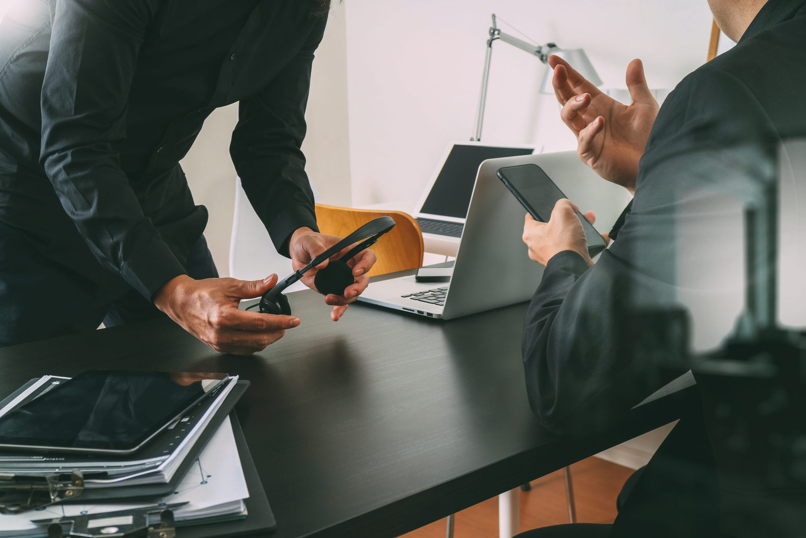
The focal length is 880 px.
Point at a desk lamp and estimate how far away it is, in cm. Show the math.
Pixel: (544, 56)
Endpoints: (481, 79), (584, 53)
Apparent size = √((584 − 481)² + (79 − 53)²) = 106 px
Real size ≈ 27.2 cm
Distance from the camera = focal length × real size ÷ apparent size = 880 × 27.2 ÷ 106 = 225.8 cm
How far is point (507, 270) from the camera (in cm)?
116.7
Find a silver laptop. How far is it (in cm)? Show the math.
Pixel: (498, 243)
Endpoints: (396, 309), (595, 173)
Apparent size = √((595 − 396)² + (309 − 173)²) = 241 px
Real size ≈ 31.5 cm
Distance from the camera = focal length × real size ÷ apparent size = 880 × 31.5 ÷ 241 = 115.0 cm
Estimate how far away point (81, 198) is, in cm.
104.6
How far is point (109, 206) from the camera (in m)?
1.045
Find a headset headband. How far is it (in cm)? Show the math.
Pixel: (352, 238)
Endpoints: (270, 291), (392, 220)
Apparent size = √((392 − 270)² + (291 − 220)²) = 141 px
Real size ≈ 16.3 cm
Distance from the camera = focal length × real size ÷ apparent size = 880 × 16.3 ÷ 141 = 101.7 cm
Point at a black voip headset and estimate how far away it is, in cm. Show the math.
Pixel: (329, 273)
Endpoints: (261, 312), (393, 220)
Apparent size = √((393 − 261)² + (312 − 220)²) = 161 px
Real size ≈ 19.4 cm
Distance from the camera = focal length × real size ÷ apparent size = 880 × 19.4 ÷ 161 = 106.0 cm
